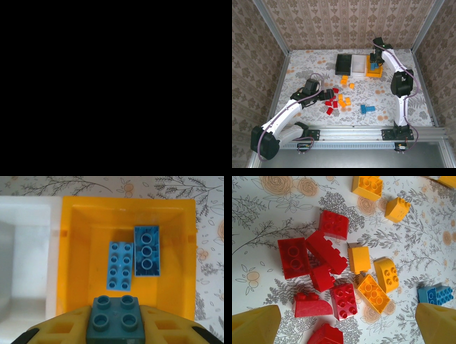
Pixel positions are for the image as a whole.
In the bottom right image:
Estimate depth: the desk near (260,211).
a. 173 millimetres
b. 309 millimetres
a. 173 millimetres
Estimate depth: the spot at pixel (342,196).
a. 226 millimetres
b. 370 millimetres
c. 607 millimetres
a. 226 millimetres
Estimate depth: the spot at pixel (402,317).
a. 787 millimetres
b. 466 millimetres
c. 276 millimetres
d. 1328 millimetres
c. 276 millimetres
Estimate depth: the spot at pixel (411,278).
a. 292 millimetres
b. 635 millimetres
a. 292 millimetres
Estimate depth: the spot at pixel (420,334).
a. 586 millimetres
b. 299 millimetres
b. 299 millimetres
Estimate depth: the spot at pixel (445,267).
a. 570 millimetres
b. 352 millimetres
b. 352 millimetres
